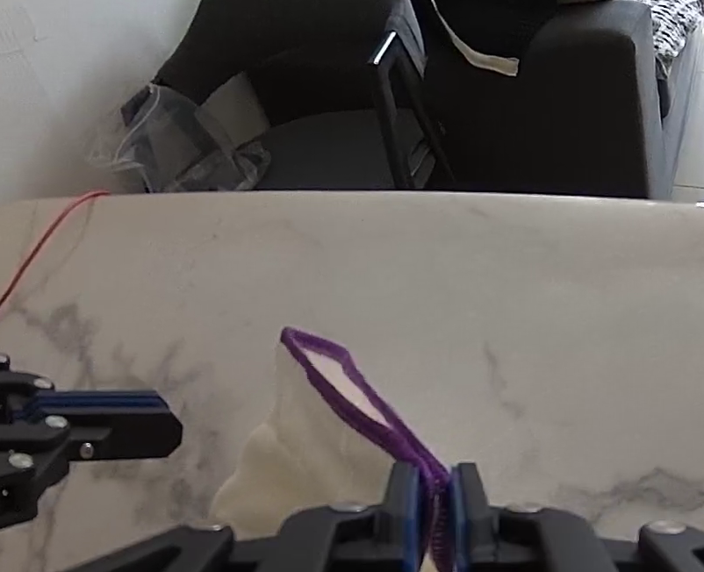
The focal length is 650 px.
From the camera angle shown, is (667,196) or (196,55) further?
(667,196)

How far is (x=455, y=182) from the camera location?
1122 millimetres

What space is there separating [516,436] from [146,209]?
0.375m

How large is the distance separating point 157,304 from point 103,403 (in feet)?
0.648

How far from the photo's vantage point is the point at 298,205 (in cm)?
42.7

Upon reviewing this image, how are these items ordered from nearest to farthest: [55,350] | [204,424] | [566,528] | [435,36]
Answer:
[566,528], [204,424], [55,350], [435,36]

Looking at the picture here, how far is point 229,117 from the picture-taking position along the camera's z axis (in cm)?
126.3

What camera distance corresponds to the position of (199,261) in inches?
16.57

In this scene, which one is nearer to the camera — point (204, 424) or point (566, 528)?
point (566, 528)

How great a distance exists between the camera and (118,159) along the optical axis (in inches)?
37.91

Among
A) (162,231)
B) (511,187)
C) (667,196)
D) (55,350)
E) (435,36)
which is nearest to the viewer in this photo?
(55,350)

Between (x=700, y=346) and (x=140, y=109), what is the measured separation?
1017 mm

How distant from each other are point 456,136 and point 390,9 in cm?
25.4

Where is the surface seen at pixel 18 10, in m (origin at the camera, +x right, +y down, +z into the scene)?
(-0.560, -0.451, 0.910)

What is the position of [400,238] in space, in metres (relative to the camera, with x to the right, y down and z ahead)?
(0.027, -0.027, 0.362)

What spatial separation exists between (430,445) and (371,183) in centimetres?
74.6

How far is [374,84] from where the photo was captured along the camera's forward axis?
82.3 centimetres

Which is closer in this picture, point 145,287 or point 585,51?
point 145,287

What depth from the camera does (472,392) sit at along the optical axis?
0.882 ft

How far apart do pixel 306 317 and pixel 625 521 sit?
195 mm

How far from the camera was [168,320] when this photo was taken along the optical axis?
15.24 inches

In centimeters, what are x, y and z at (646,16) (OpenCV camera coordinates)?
(48.4, -46.8, 96.3)

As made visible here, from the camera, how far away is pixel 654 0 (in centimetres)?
127.3
